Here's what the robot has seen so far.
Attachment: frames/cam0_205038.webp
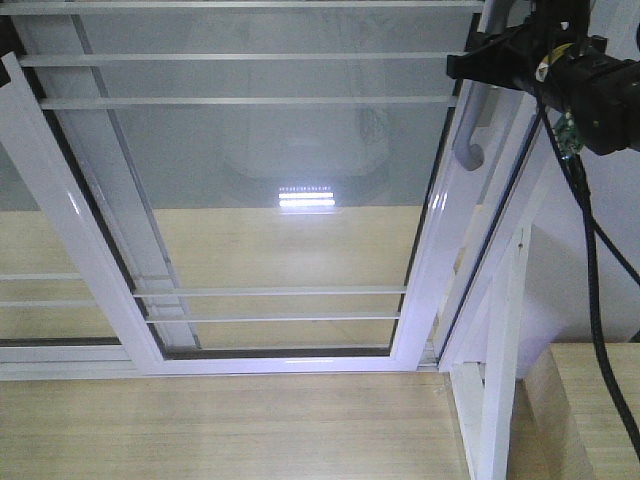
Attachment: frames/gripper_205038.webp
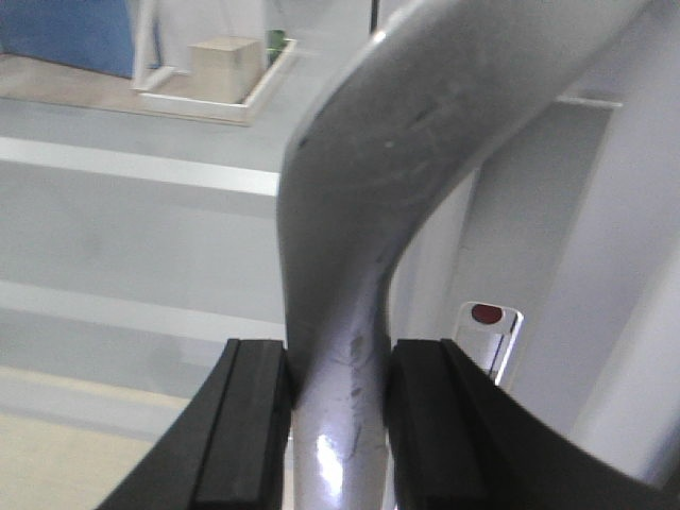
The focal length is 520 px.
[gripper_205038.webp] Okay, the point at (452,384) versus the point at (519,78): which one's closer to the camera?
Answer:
the point at (519,78)
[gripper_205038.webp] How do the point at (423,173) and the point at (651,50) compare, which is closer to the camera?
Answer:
the point at (423,173)
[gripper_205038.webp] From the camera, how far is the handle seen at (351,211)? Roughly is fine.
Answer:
about 8 centimetres
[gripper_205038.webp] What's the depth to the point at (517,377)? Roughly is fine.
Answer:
about 22 centimetres
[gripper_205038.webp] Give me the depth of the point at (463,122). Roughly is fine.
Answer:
about 7 centimetres
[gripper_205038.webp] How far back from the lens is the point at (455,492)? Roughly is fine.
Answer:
about 7 centimetres
